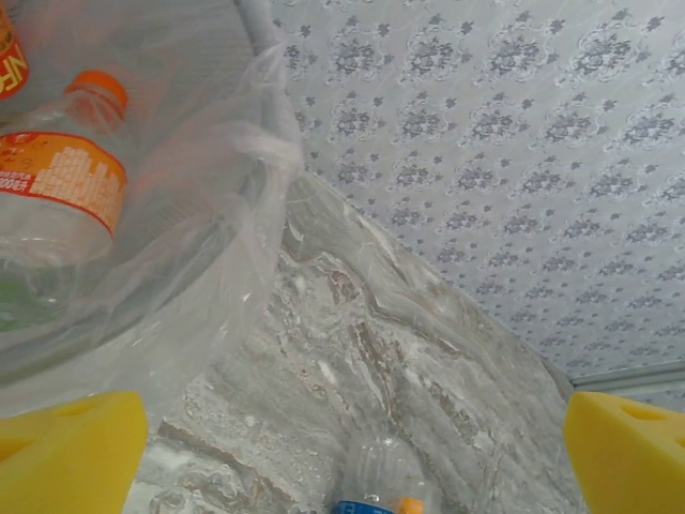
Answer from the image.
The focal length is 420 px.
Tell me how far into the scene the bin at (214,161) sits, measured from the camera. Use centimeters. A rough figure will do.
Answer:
About 15 centimeters
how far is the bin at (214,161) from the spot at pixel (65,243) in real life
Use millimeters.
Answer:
About 81 millimeters
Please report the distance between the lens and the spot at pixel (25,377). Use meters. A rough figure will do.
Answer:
About 0.10 meters
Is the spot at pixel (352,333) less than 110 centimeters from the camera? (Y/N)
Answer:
Y
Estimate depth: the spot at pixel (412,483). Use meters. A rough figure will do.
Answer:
About 0.53 meters
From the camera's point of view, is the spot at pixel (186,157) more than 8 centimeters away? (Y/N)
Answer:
Y
